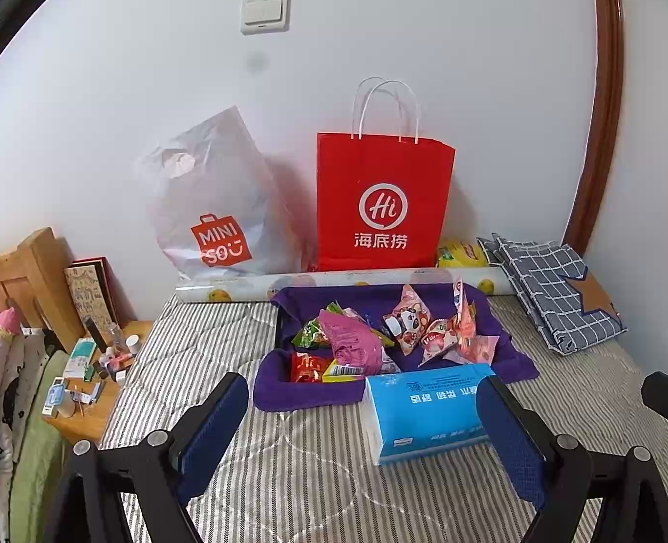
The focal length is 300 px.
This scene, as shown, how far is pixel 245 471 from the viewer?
0.834 ft

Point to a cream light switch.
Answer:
(265, 13)

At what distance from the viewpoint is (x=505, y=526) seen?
0.180 m

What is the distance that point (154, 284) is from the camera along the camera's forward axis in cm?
68.3

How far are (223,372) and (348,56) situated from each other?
567 millimetres

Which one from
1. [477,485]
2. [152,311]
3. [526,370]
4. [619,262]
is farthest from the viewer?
[152,311]

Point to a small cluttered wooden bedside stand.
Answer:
(88,421)

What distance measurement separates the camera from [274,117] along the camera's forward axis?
0.510 m

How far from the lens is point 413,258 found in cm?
55.5

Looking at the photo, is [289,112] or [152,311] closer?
[289,112]

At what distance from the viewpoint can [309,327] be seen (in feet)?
1.361

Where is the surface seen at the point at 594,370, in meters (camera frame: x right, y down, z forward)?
(0.443, 0.162, 0.349)

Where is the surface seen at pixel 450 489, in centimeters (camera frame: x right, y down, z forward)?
(11.4, 22.2, 23.0)

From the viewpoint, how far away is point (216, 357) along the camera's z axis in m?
0.403

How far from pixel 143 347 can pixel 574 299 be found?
0.813 metres

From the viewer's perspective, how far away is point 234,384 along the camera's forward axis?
0.098m

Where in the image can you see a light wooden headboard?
(20, 274)

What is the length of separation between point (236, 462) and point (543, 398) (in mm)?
408

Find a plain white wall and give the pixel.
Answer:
[113, 108]

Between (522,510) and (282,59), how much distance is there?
0.751 m

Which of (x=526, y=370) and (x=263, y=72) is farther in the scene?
(x=263, y=72)
